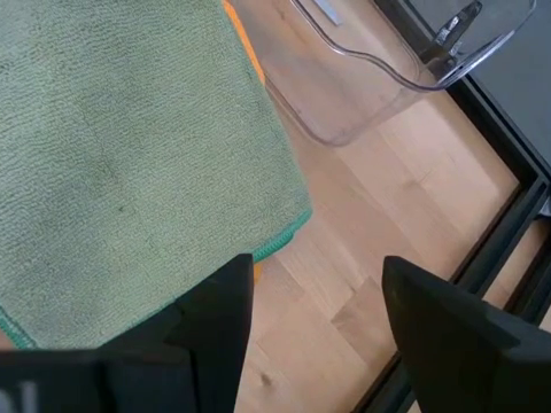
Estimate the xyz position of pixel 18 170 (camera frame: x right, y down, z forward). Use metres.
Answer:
(-0.120, -0.017, 0.177)

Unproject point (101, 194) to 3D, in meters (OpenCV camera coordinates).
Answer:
(-0.087, -0.006, 0.190)

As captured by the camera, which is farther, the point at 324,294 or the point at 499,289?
the point at 499,289

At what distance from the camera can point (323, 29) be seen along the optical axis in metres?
0.326

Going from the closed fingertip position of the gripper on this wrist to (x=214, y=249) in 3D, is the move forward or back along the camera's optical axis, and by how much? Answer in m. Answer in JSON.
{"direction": "forward", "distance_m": 0.098}

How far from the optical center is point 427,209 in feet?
1.029

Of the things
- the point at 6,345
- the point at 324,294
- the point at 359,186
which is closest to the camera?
the point at 6,345

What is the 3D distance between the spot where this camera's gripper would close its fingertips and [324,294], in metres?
0.164

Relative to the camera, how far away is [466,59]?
329mm

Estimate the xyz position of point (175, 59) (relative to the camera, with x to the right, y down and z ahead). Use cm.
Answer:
(-5.6, -8.2, 20.7)

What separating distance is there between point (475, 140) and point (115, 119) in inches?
12.61

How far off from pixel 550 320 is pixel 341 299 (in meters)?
0.198

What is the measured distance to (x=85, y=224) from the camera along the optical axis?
18.6 centimetres

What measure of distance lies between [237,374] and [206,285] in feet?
0.073

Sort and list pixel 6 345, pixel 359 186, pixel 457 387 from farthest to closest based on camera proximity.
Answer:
pixel 359 186 → pixel 6 345 → pixel 457 387

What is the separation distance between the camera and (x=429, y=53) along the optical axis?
0.345 metres

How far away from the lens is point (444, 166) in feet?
1.089

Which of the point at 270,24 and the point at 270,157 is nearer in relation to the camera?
the point at 270,157

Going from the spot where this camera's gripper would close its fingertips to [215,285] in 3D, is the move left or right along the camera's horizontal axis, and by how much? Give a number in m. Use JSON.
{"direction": "left", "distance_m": 0.028}

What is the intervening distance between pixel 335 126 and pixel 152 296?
19.3 centimetres

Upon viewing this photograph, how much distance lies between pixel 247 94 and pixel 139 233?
0.097 metres

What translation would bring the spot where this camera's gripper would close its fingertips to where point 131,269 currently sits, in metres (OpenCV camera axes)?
(-0.089, 0.015, 0.086)

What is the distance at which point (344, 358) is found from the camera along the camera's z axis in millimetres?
258

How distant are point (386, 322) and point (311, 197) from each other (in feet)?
0.357

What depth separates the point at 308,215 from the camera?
22.9cm

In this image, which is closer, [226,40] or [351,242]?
[226,40]

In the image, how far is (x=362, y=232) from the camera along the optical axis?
0.288 metres
